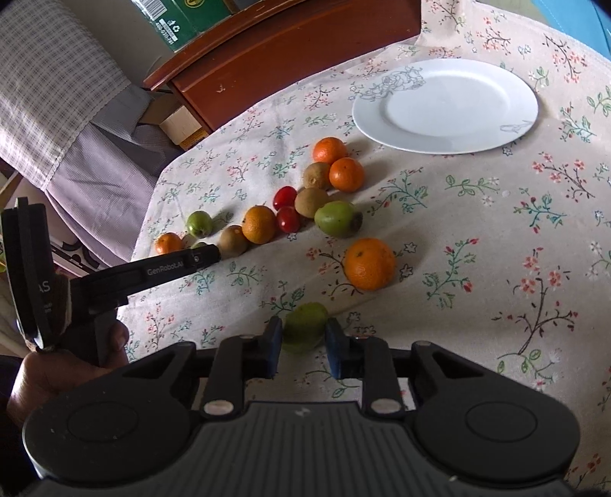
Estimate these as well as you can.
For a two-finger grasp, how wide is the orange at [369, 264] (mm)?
Approx. 33 mm

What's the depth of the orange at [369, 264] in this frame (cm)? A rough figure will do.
Approx. 17 cm

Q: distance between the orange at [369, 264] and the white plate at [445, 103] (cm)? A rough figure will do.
Approx. 22 cm

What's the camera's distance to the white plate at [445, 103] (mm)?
Approx. 244 mm

